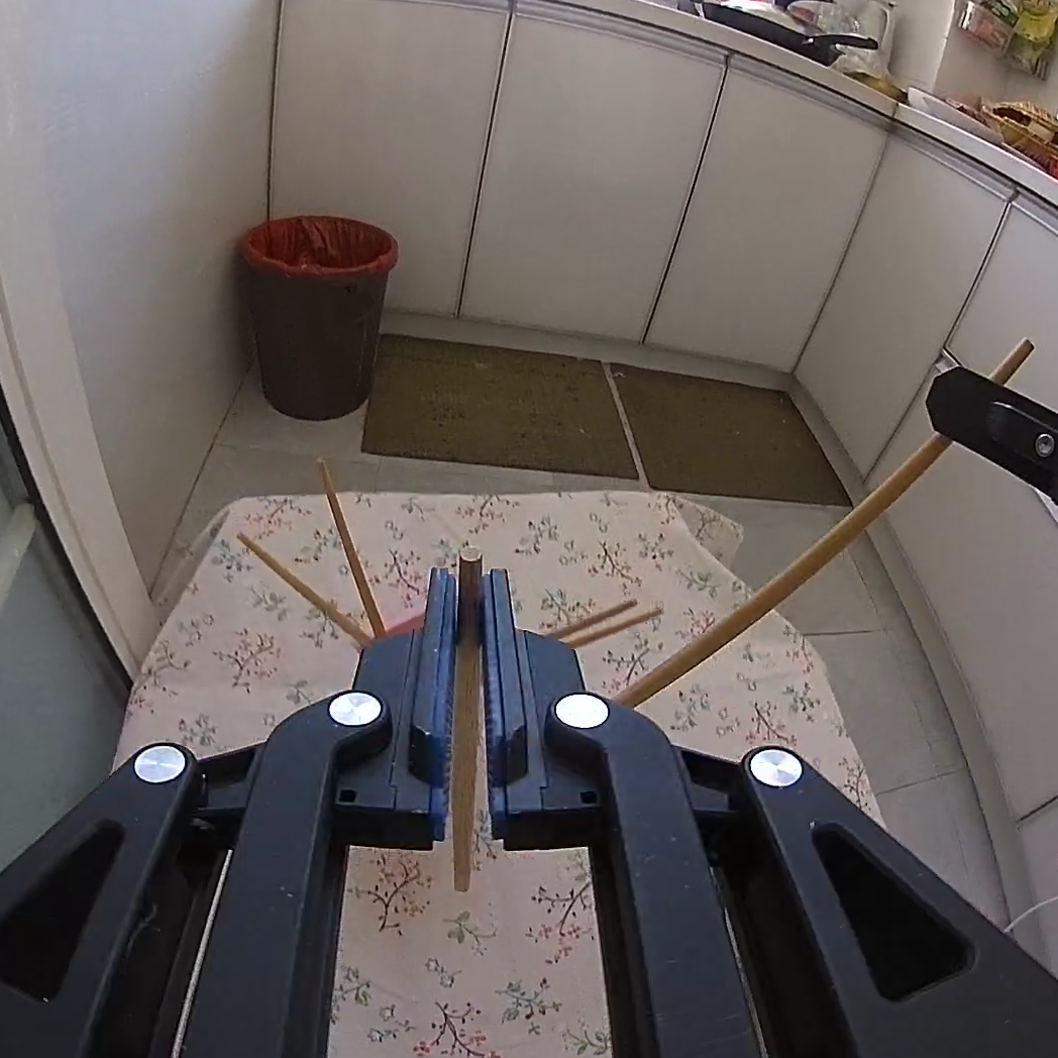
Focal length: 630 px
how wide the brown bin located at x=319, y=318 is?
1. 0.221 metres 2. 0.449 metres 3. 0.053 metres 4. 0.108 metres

1.

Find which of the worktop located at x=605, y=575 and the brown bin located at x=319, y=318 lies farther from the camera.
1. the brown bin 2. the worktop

1.

